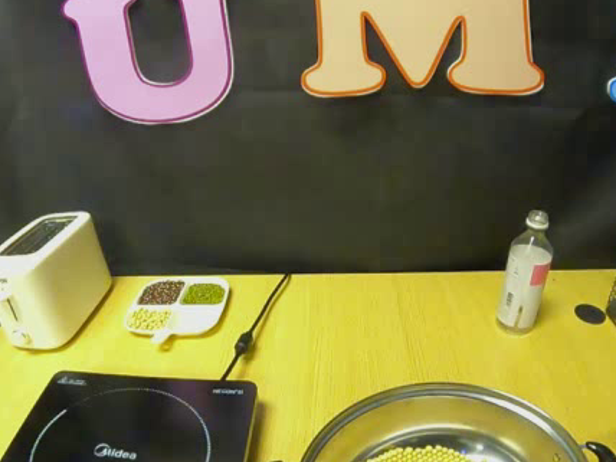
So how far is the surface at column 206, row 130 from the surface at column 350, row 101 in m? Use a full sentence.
The real-world distance between the surface at column 206, row 130 and the surface at column 350, row 101 is approximately 0.223 m.
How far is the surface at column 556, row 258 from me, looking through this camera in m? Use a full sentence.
The image puts the surface at column 556, row 258 at a depth of 0.750 m.
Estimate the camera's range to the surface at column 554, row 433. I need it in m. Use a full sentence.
The camera sees the surface at column 554, row 433 at a depth of 0.351 m.
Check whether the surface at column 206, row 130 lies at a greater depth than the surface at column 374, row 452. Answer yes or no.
yes
